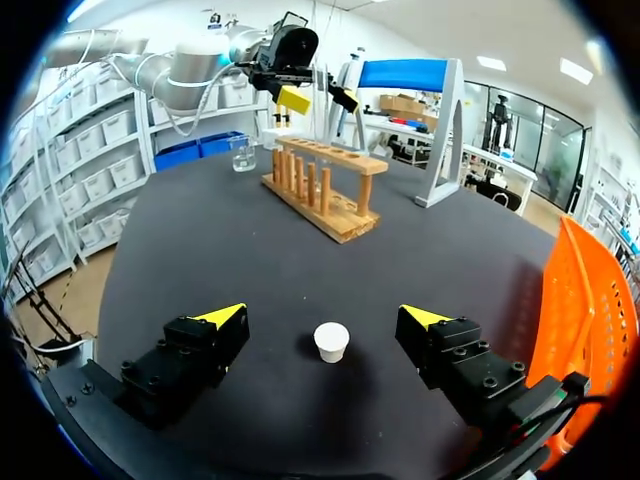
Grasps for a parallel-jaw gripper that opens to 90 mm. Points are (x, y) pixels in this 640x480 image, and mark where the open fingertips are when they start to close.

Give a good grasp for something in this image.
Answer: [[299, 345], [362, 350]]

